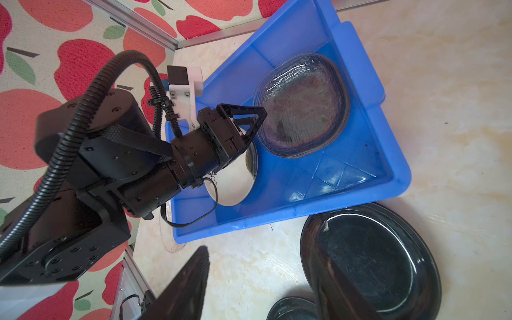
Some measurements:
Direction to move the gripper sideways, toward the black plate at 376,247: right.
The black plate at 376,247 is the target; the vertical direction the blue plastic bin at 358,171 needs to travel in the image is down.
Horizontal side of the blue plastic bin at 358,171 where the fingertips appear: left
